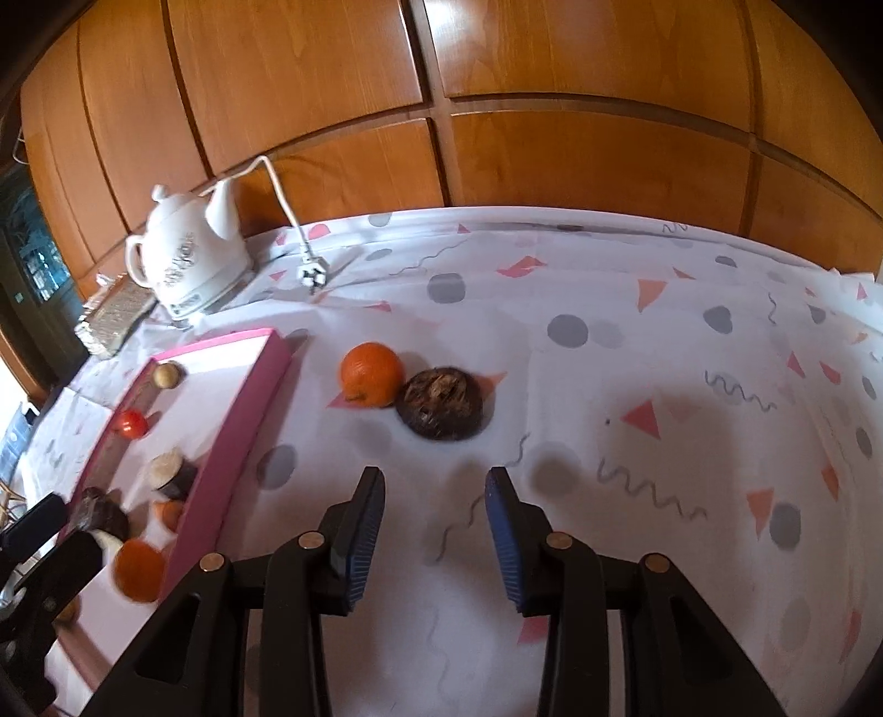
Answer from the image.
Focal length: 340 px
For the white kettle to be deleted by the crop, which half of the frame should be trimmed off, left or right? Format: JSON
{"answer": "left"}

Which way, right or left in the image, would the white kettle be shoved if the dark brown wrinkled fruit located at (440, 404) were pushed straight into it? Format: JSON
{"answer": "left"}

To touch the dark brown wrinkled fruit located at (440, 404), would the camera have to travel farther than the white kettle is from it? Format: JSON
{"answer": "no"}

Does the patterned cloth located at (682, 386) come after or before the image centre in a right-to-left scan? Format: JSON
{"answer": "before"}

